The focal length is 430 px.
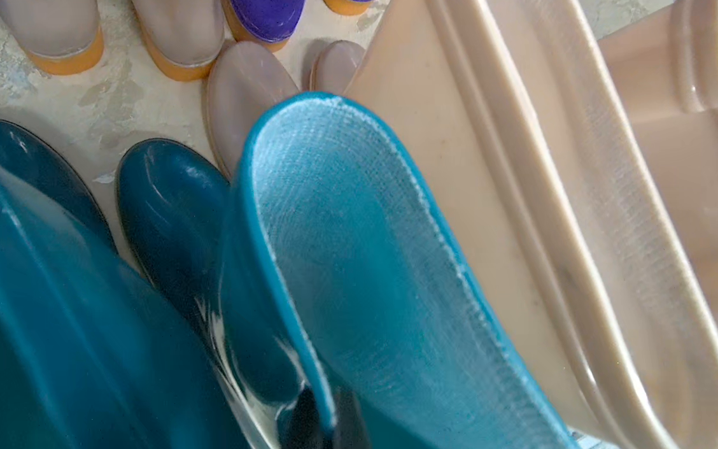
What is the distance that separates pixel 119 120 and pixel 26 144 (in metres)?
0.071

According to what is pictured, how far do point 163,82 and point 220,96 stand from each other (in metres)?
0.055

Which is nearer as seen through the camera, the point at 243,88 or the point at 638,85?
the point at 638,85

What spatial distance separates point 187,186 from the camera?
0.299 meters

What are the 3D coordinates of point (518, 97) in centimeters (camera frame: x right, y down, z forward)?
(4.4, -3.3, 11.8)

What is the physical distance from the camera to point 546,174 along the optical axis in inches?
4.64

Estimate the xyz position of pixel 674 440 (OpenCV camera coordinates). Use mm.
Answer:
(83, 52, 125)

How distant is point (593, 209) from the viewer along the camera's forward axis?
0.481 feet

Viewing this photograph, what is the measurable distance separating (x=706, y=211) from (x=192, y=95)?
1.141 feet

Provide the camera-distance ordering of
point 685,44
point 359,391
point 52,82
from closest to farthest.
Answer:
point 359,391
point 685,44
point 52,82

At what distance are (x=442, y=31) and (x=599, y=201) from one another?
0.073 metres

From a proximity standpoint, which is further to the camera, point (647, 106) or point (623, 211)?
point (647, 106)

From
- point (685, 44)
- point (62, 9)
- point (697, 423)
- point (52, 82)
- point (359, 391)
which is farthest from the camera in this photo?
point (52, 82)

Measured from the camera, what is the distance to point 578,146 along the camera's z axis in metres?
0.146

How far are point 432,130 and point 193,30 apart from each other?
0.774ft

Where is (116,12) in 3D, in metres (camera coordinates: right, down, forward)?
(-0.209, -0.171, 0.339)

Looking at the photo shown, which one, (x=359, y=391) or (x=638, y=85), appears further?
(x=638, y=85)

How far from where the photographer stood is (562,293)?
0.403 feet

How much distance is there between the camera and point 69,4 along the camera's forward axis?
25.9cm

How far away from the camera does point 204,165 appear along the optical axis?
314mm

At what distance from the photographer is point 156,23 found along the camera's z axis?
296 millimetres

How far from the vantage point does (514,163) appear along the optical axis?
0.406ft

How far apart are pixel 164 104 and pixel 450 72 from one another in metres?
0.289
